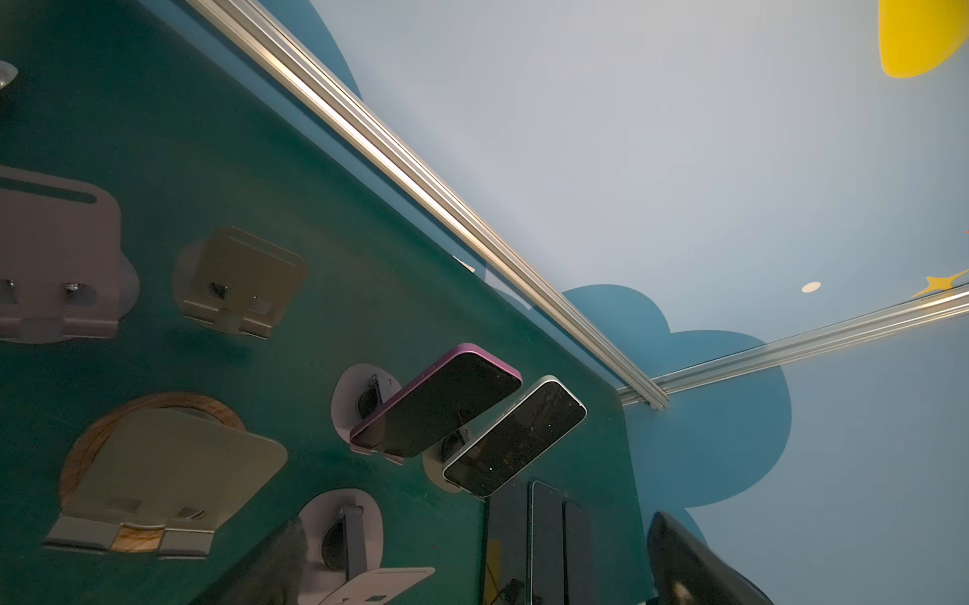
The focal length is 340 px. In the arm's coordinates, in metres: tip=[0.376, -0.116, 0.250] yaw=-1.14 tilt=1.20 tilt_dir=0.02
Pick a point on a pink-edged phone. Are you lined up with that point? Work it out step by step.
Pink-edged phone: pixel (469, 379)
Spot straight below the gripper: (226, 556)
Gap right in the image ≈ 0.082 m
Gap up in the image ≈ 0.099 m
Image right, in the arm's axes = (cos(yaw), sin(yaw)) = (cos(-1.14), sin(-1.14)) = (0.418, -0.909)
Image up, in the arm's axes = (-sin(yaw), cos(yaw)) = (0.909, 0.418)
Move = gap right × image right + gap up × image up = 0.082 × (0.418, -0.909) + 0.099 × (0.909, 0.418) = (0.124, -0.033) m
Goal = tip + move = (0.376, -0.116) + (0.124, -0.033) = (0.500, -0.149) m
Length of the move = √(0.124² + (-0.033)²) = 0.128 m
Lined up (within 0.02 m)? 0.128 ≥ 0.02, so no
